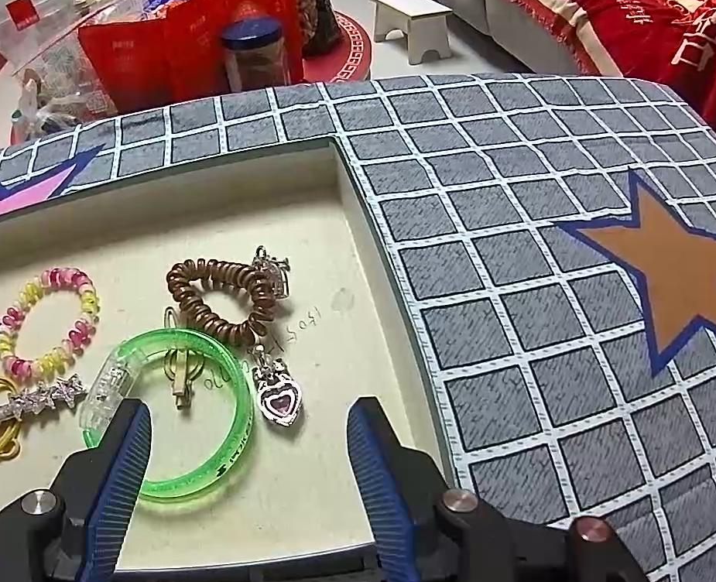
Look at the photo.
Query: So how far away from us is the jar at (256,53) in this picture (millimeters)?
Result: 594 mm
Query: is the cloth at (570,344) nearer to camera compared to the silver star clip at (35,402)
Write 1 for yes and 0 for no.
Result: 0
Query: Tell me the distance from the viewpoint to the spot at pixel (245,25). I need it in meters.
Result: 0.60 m
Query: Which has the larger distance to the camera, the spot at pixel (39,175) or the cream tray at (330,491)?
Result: the spot at pixel (39,175)
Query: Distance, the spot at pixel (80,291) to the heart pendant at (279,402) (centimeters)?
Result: 13 cm
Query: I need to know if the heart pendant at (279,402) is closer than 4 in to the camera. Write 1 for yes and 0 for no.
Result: 0
